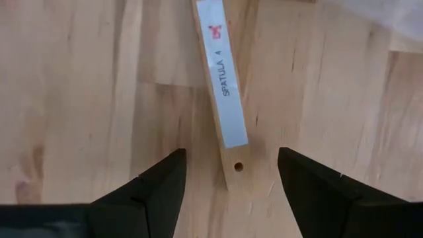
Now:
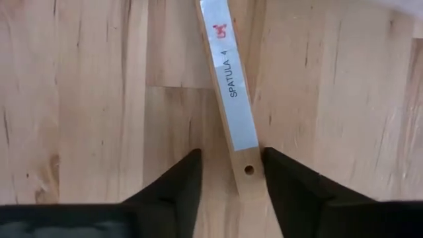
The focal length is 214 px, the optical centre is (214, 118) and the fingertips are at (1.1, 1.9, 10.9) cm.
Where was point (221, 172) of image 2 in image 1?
[209, 169]
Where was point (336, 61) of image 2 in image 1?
[321, 69]
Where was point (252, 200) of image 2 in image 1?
[240, 196]
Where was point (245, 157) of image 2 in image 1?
[235, 154]
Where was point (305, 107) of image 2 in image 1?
[290, 110]
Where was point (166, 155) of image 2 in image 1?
[155, 152]
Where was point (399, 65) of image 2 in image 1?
[377, 75]
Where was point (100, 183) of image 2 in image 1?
[86, 178]
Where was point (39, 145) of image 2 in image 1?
[24, 138]
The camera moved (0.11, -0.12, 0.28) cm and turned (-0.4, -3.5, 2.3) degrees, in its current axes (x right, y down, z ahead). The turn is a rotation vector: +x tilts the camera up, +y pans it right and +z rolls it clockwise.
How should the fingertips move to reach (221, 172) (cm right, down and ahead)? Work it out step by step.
Same point in image 1: (209, 169)
Lens distortion: small
Corrected for the turn = (209, 169) rotated by (0.4, 3.5, -2.3) degrees = (224, 167)
Disparity in y = 167 - 172 = -5 px, too small to triangulate
Estimated depth: about 10.3 cm
Right of the camera = (x - centre x) * depth / focal length = (221 - 214) * 10.3 / 214 = 0.3 cm
Down from the camera = (y - centre y) * depth / focal length = (172 - 118) * 10.3 / 214 = 2.6 cm
Offset = (right, down, depth) - fingertips = (0.3, 2.6, 10.3) - (1.1, 1.9, 10.9) = (-0.8, 0.7, -0.6) cm
Between the fingers? yes
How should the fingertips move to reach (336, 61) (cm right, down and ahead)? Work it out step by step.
Same point in image 1: (321, 69)
Lens distortion: small
Corrected for the turn = (321, 69) rotated by (0.4, 3.5, -2.3) degrees = (336, 61)
Disparity in x = 336 - 336 = 0 px, too small to triangulate
Estimated depth: about 9.8 cm
Right of the camera = (x - centre x) * depth / focal length = (336 - 214) * 9.8 / 214 = 5.6 cm
Down from the camera = (y - centre y) * depth / focal length = (61 - 118) * 9.8 / 214 = -2.6 cm
Offset = (right, down, depth) - fingertips = (5.6, -2.6, 9.8) - (1.1, 1.9, 10.9) = (4.5, -4.5, -1.1) cm
Between the fingers? no
